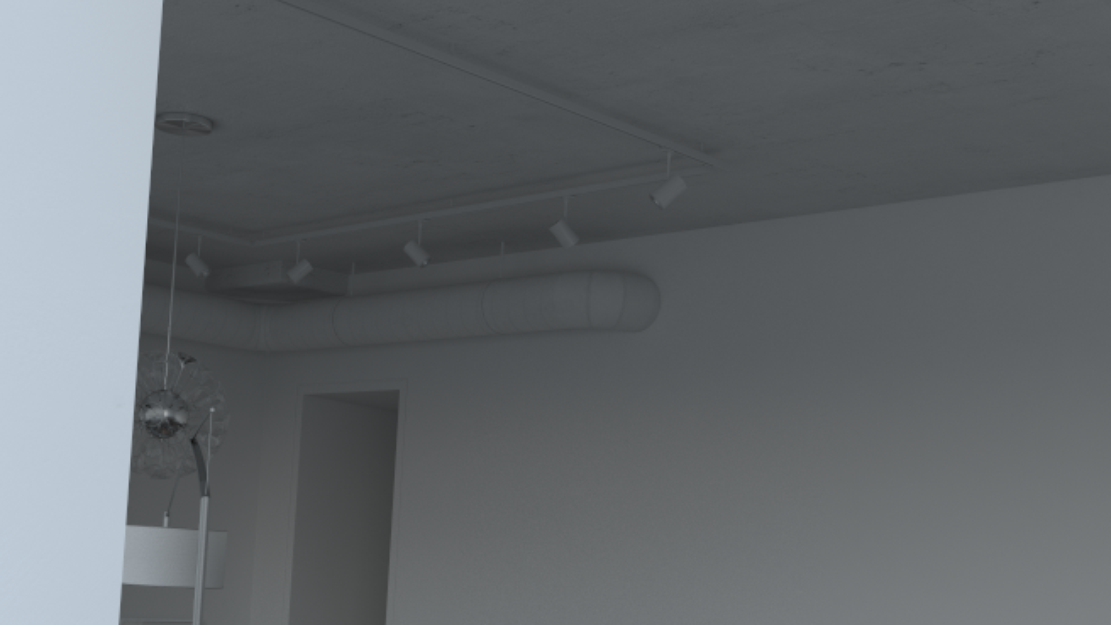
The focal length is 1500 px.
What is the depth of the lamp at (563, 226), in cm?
707.7
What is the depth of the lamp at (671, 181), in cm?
617.0
